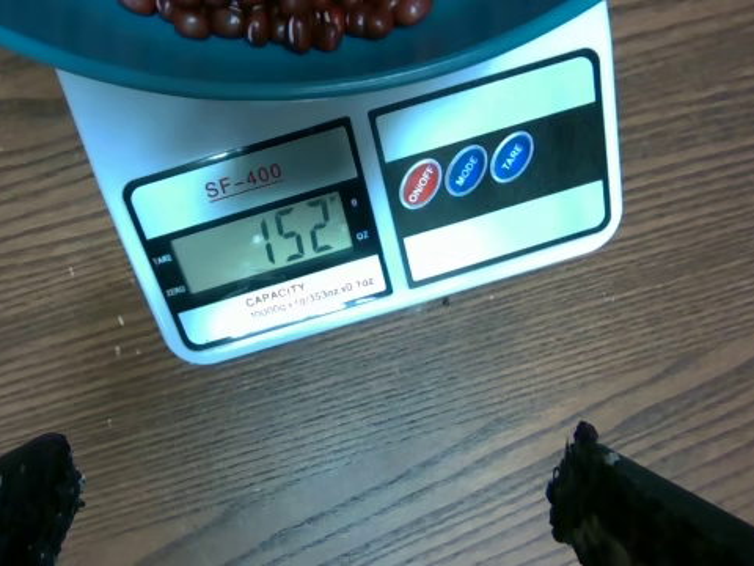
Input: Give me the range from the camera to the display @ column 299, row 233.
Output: Approximately 15.5cm
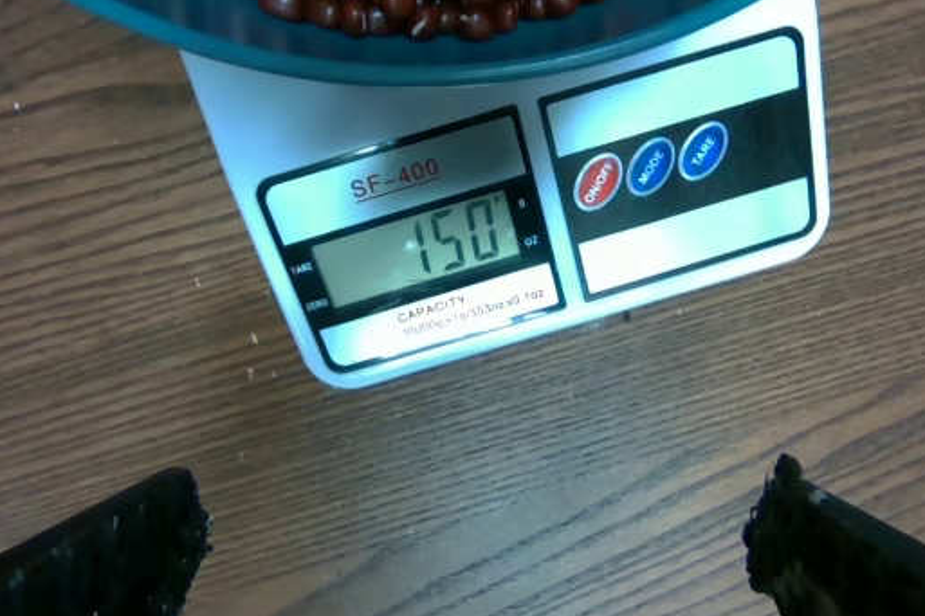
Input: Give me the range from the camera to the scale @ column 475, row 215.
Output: Approximately 15.4cm
